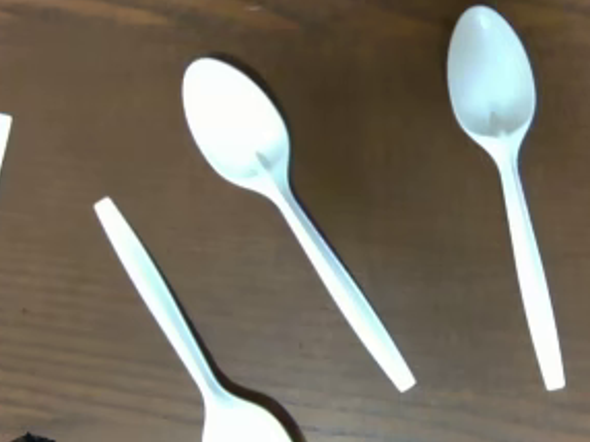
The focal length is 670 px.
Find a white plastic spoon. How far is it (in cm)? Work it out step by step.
Pixel: (492, 79)
Edge pixels: (475, 6), (552, 389)
Apparent size = √((552 - 475)² + (389 - 6)²) = 391 px
Physical size ≈ 17.1 cm
Depth = focal length · physical size / apparent size = 670 · 17.1 / 391 = 29.3 cm
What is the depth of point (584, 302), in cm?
29.5
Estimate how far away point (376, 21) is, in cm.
31.0
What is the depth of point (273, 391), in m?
0.29
